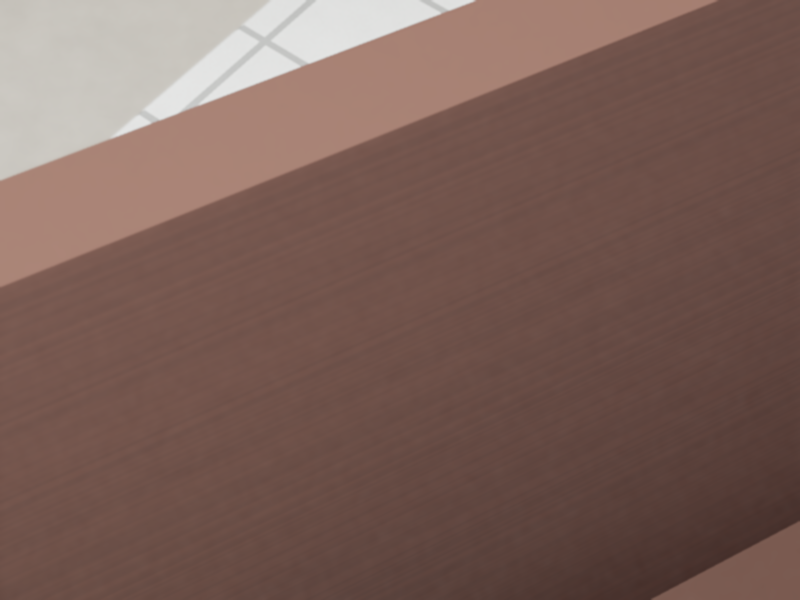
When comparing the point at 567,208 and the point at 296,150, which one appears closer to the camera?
the point at 296,150

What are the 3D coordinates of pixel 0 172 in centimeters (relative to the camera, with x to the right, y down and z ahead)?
(-42.7, -13.6, 160.1)

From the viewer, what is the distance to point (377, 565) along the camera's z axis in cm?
26.6

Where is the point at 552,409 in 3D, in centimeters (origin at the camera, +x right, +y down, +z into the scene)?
(2.6, 1.8, 25.2)

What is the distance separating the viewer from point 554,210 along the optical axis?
0.662 ft

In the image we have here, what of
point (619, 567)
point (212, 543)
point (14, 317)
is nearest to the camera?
point (14, 317)

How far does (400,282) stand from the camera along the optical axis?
19.6 cm

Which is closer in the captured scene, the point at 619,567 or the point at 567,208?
the point at 567,208

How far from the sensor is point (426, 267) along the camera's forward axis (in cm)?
19.7

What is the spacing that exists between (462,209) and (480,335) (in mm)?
33

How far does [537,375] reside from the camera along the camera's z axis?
0.784 feet

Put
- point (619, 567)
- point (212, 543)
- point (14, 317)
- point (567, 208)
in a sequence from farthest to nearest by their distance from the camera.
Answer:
point (619, 567) → point (212, 543) → point (567, 208) → point (14, 317)

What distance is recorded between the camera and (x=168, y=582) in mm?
230

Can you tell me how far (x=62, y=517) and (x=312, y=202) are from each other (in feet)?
0.195

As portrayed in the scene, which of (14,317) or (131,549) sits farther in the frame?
(131,549)

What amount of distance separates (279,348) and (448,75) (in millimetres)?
43

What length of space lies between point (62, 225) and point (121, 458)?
0.145 feet

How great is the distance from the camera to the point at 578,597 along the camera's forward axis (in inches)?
13.36

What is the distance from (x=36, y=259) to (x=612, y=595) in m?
0.224

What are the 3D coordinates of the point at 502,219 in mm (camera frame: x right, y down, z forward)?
(13, -11, 197)

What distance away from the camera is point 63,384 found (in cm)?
17.6

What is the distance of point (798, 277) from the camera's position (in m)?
0.261

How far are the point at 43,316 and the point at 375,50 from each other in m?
0.050
